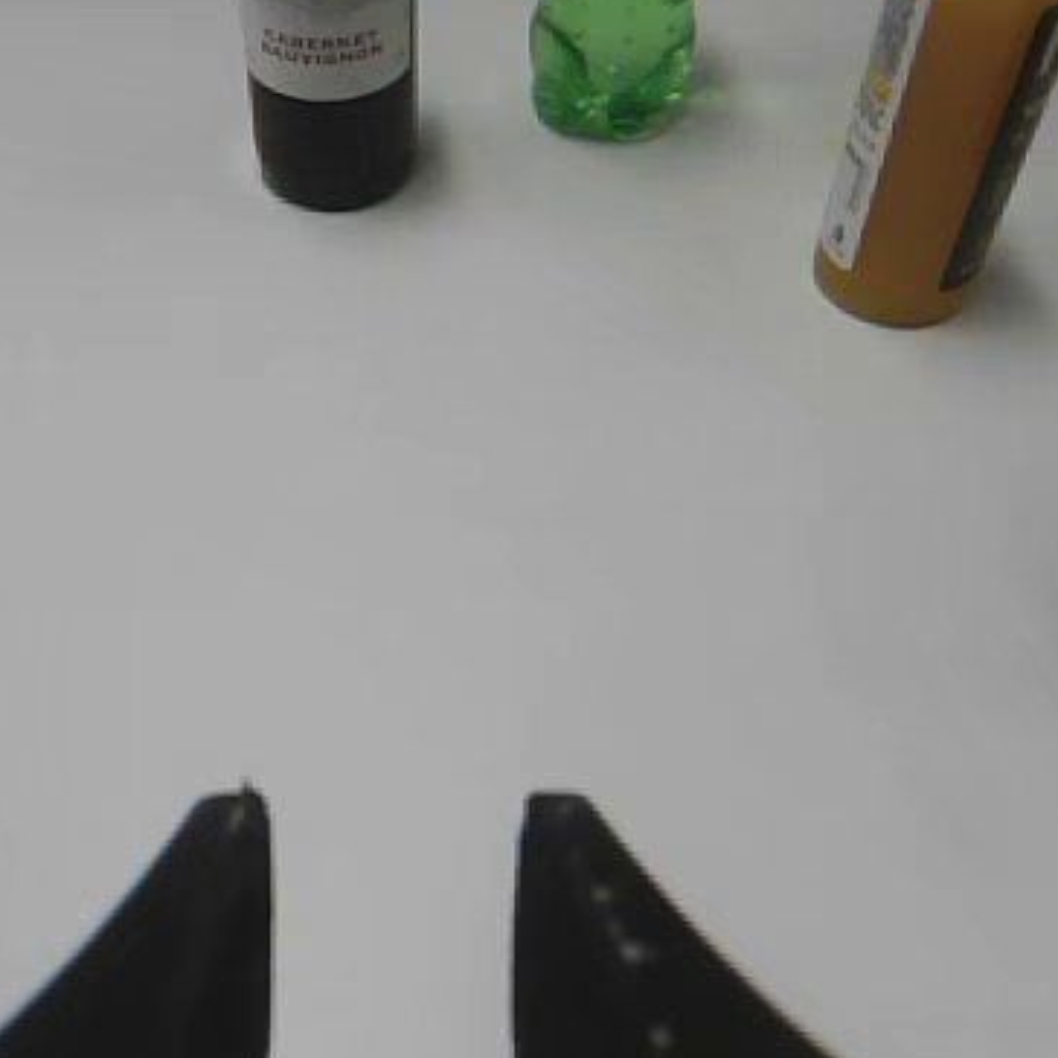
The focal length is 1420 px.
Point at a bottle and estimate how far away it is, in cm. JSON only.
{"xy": [954, 97], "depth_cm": 42.2}
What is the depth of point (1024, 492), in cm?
43.5
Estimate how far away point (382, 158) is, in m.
0.534
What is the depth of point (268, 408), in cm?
47.9
